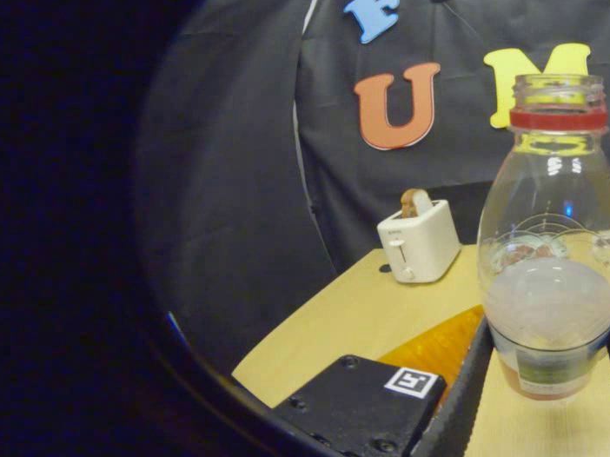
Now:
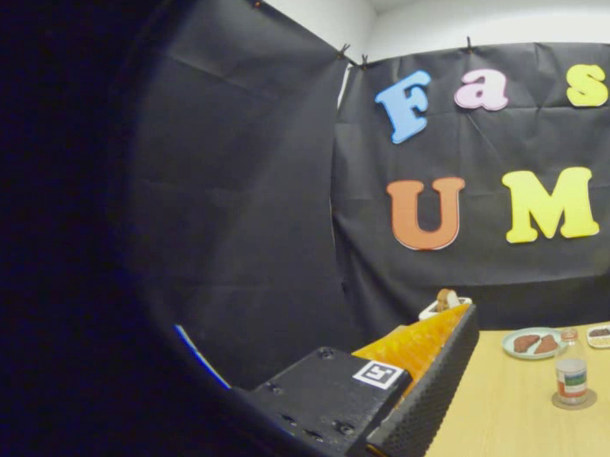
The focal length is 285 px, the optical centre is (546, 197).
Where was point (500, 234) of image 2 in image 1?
[482, 118]
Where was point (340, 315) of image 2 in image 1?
[312, 246]
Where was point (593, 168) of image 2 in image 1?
[592, 45]
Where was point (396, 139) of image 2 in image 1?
[365, 39]
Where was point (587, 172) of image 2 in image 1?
[585, 48]
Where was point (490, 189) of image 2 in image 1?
[470, 71]
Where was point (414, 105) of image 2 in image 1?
[384, 5]
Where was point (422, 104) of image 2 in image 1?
[394, 2]
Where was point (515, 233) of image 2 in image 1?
[500, 116]
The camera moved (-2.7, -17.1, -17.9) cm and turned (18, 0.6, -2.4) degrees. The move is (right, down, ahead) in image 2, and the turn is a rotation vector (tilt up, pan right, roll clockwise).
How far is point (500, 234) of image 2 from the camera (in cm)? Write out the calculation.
Match in image 1: (482, 118)
Lens distortion: too large to triangulate
Estimated depth ~ 109.5 cm
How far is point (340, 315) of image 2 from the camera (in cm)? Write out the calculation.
Match in image 1: (312, 246)
Lens distortion: too large to triangulate
Estimated depth ~ 84.1 cm
